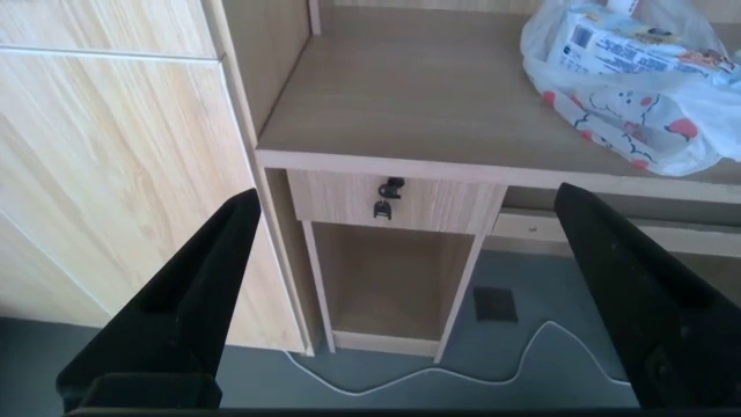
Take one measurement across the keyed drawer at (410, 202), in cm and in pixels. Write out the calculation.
True size ≈ 26.5 cm
Edge pixels: (292, 194), (490, 209)
Size in the image = √((490 - 292)² + (209 - 194)²) = 199 px
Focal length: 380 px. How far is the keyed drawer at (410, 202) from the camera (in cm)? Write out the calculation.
Distance from the camera = focal length × true size / size in the image = 380 × 26.5 / 199 = 50.6 cm
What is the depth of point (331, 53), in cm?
59.2
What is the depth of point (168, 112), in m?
0.415
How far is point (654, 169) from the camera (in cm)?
42.5
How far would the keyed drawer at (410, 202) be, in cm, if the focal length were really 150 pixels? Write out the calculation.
Distance from the camera = focal length × true size / size in the image = 150 × 26.5 / 199 = 20.0 cm
